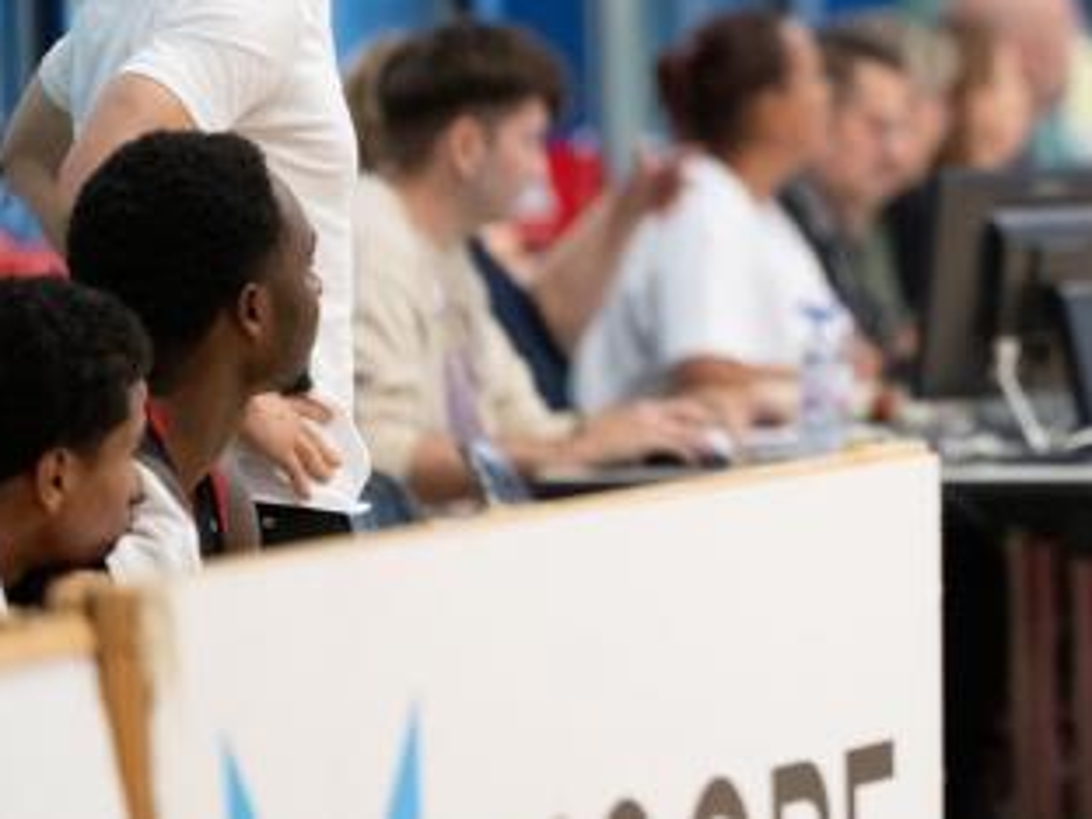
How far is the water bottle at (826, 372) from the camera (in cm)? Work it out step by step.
Endpoints: (826, 304), (826, 439)
Physical size ≈ 18.2 cm
Size in pixels = 439 - 304 = 135 px
Focal length ≈ 9810 px
Distance from the camera = focal length × physical size / size in pixels = 9810 × 18.2 / 135 = 1322.5 cm
